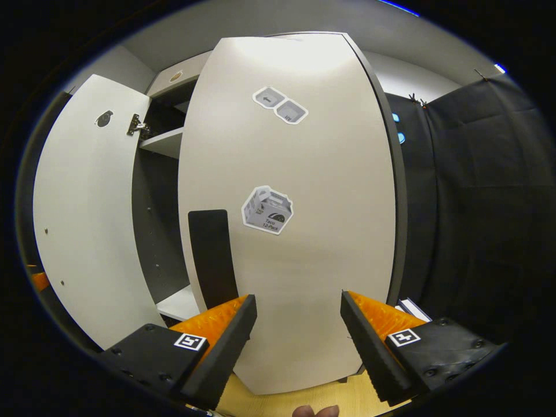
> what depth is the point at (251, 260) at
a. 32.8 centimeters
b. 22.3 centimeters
b
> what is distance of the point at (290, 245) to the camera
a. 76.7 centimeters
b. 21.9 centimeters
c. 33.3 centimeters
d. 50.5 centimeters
b
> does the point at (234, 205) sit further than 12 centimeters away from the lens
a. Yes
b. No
a
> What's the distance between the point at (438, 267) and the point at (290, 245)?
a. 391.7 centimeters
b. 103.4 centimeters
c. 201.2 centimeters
b
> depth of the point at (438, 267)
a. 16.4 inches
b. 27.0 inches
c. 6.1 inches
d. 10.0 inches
b
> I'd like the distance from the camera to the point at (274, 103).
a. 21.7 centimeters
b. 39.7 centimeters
a
